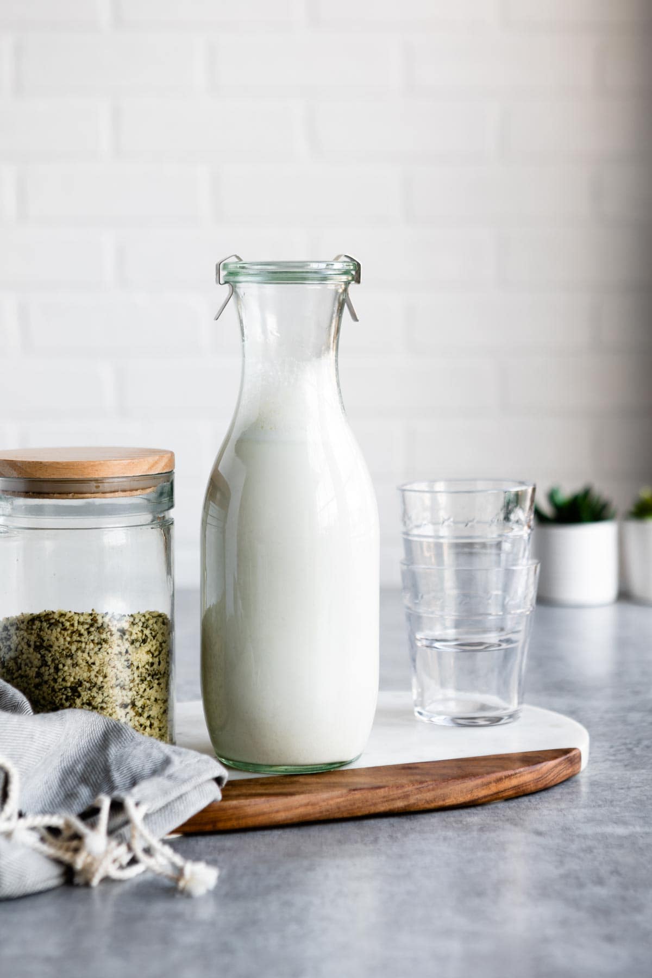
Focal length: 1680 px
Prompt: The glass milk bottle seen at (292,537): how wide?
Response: 0.083 metres.

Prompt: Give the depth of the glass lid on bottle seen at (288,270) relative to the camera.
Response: 0.805 metres.

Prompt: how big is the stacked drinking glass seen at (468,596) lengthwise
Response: 0.134 metres.

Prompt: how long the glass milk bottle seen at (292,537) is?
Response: 0.244 metres.

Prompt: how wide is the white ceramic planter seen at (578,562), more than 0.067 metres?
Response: Yes.

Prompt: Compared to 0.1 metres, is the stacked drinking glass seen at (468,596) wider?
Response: No.

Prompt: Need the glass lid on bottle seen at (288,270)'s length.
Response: 0.068 metres.

